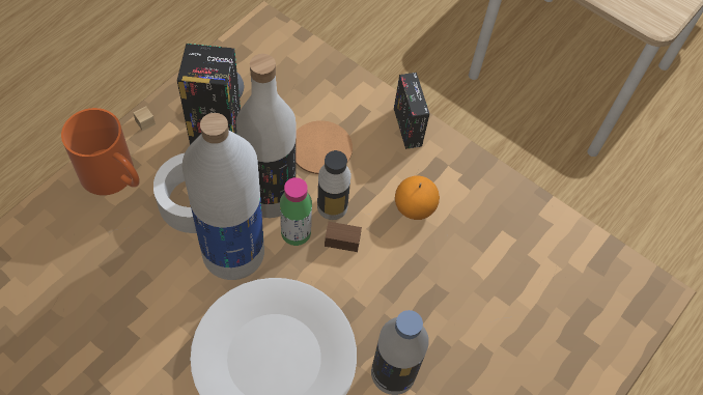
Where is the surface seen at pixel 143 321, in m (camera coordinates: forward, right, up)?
(1.102, -0.280, -0.167)

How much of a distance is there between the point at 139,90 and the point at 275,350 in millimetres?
1303

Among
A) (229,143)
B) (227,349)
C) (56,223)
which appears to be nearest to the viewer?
(229,143)

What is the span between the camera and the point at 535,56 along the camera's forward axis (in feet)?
7.662

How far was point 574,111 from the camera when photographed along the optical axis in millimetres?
2246

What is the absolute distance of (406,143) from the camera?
1.252 meters

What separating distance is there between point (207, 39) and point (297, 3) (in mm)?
284

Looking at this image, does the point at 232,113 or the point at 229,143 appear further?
the point at 232,113

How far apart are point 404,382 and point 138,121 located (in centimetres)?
56.2

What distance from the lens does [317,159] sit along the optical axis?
4.078ft

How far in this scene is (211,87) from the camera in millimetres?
1079

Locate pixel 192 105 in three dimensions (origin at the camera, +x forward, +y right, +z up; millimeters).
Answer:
(1116, -216, 125)

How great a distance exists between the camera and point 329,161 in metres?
1.097

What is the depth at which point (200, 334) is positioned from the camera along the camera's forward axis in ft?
3.536

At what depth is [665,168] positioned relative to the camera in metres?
2.170

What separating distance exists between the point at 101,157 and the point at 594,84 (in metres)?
1.573
